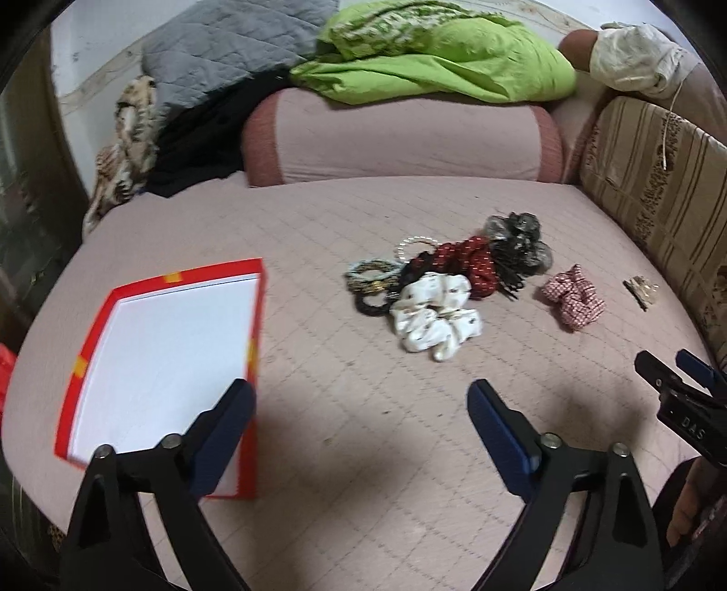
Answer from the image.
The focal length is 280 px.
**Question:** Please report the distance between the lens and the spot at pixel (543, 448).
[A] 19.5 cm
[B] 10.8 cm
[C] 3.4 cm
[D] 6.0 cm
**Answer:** D

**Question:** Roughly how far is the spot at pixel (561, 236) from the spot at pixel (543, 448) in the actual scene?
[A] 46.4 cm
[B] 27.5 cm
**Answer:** A

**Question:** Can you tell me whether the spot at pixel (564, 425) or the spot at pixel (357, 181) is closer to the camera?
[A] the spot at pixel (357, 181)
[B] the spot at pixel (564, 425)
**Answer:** B

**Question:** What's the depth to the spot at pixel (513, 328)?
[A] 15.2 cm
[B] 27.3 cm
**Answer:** B

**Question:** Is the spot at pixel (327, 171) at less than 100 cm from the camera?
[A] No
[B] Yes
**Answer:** B

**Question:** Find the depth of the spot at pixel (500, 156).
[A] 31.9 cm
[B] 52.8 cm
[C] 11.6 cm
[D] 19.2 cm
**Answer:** B

